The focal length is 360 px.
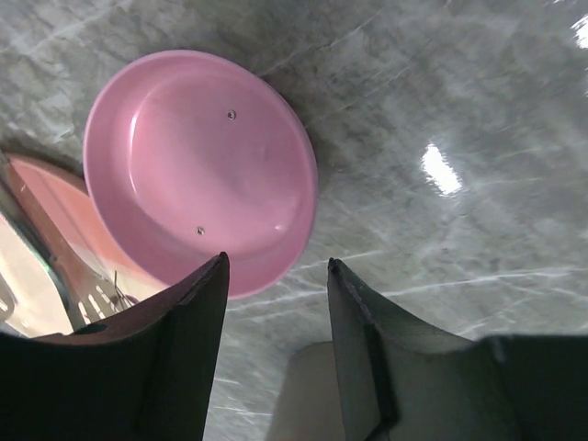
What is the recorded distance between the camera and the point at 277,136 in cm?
16.5

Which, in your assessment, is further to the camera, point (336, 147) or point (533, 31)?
point (336, 147)

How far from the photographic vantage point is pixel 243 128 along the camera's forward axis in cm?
16.6

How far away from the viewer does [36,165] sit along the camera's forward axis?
204mm

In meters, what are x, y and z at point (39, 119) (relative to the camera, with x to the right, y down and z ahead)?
(-0.143, -0.058, 0.201)

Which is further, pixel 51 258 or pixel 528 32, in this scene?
pixel 51 258

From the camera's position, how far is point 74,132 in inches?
7.85

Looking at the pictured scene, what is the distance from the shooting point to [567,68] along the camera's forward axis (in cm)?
12.6

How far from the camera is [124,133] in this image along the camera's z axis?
6.92 inches

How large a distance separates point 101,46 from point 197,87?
0.05m

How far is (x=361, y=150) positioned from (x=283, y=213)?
0.155 feet

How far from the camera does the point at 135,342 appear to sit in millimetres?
64

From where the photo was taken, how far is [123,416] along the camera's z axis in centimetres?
6.3

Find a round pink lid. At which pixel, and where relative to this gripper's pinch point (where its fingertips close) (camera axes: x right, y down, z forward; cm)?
[197,170], offset (-4.2, -4.4, 3.2)

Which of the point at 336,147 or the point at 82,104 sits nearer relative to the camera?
the point at 336,147

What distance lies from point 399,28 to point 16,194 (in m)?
0.21

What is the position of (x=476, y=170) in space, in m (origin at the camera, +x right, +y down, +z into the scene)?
(0.079, -0.023, 0.154)
